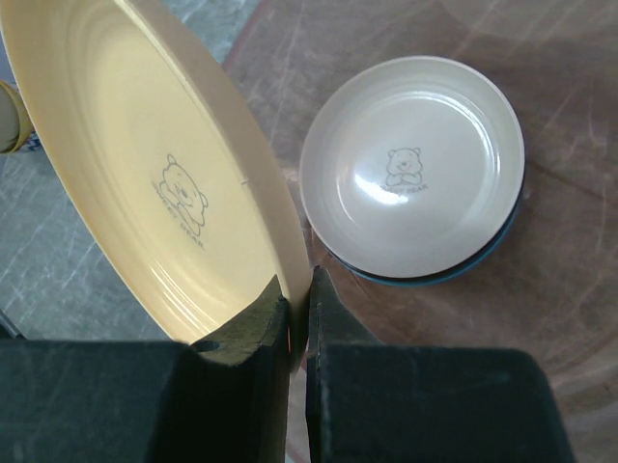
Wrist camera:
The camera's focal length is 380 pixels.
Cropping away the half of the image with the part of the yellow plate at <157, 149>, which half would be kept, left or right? Right
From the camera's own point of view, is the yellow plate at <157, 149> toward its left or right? Left
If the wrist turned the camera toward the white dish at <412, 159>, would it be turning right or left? Right
